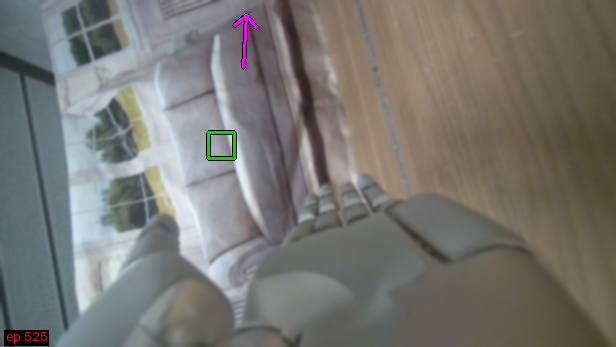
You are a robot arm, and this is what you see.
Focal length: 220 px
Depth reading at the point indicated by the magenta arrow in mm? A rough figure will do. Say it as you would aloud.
Five hundred fifty-nine millimetres.

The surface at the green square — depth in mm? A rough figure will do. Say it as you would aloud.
Five hundred thirty-seven millimetres.

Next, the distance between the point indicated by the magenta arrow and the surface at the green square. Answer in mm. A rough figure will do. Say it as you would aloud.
Three hundred seventeen millimetres.

